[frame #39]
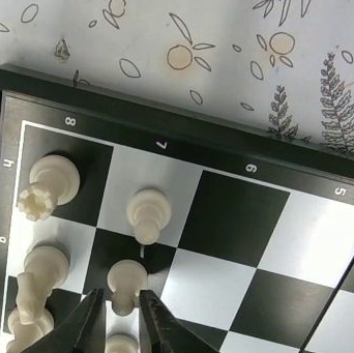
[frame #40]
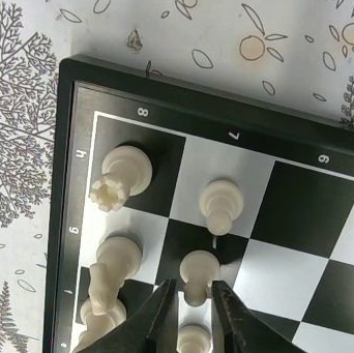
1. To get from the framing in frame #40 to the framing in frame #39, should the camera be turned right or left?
right
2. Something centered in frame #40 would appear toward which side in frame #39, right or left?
left
